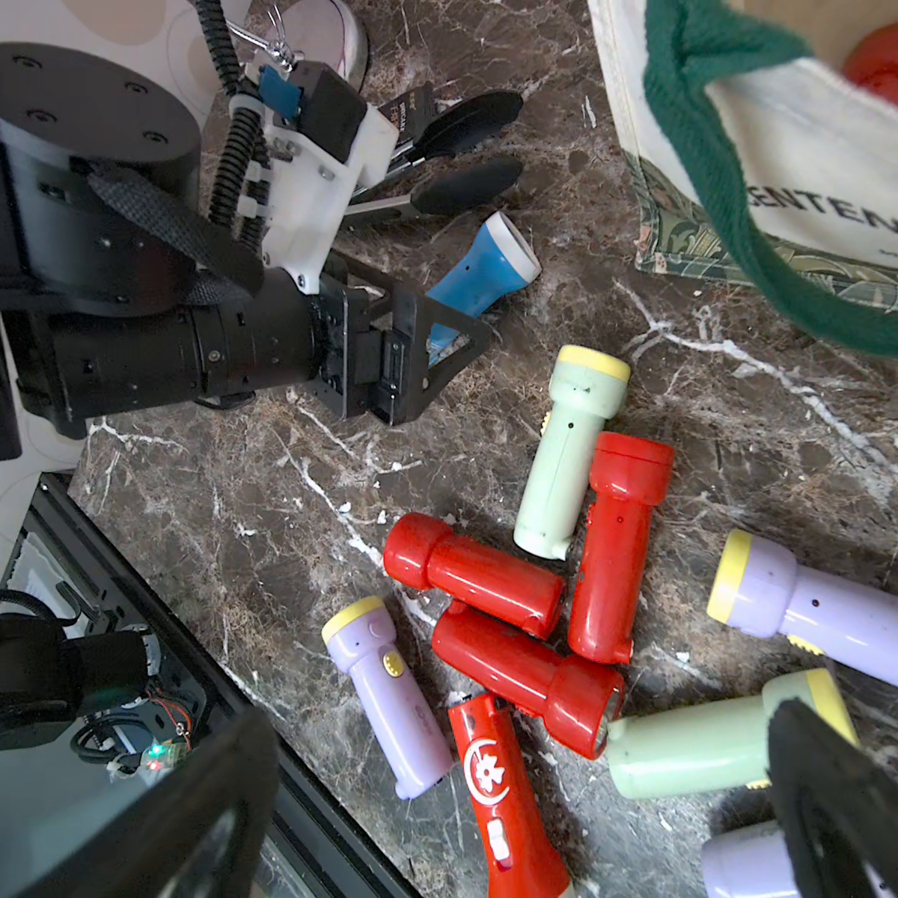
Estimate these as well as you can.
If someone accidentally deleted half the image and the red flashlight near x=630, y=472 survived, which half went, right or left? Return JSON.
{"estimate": "left"}

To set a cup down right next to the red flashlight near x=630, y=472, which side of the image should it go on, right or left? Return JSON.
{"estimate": "right"}

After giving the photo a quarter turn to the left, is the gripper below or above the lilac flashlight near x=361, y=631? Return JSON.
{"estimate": "above"}

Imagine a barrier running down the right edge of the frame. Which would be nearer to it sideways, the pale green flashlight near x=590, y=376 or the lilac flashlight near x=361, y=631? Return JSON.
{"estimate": "the pale green flashlight"}

